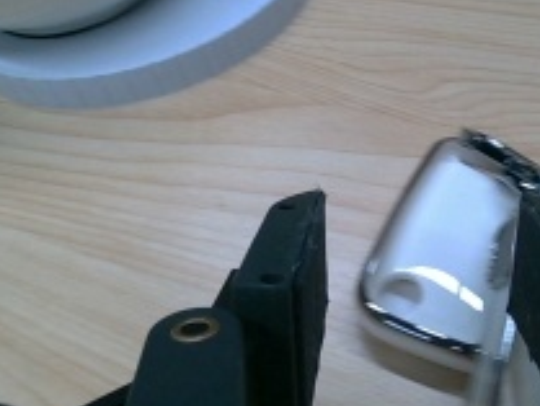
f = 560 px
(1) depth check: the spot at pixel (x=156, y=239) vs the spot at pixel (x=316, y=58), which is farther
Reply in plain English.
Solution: It would be the spot at pixel (x=316, y=58).
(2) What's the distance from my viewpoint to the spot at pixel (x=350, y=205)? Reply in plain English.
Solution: Estimated at 181 mm.
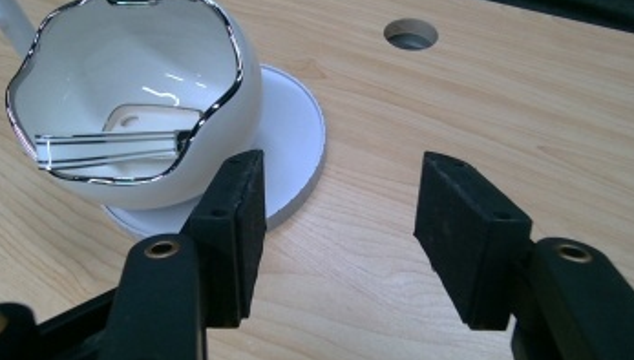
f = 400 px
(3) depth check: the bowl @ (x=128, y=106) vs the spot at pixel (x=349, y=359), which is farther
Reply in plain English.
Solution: It would be the bowl @ (x=128, y=106).
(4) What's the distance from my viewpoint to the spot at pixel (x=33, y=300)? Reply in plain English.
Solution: Estimated at 233 mm.
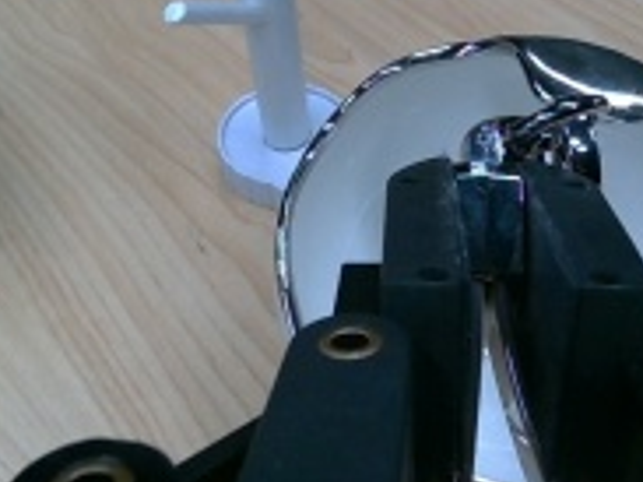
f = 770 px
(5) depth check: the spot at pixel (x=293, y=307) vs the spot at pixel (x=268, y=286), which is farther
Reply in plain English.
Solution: It would be the spot at pixel (x=268, y=286).
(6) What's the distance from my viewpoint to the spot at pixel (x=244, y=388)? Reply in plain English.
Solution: Estimated at 276 mm.
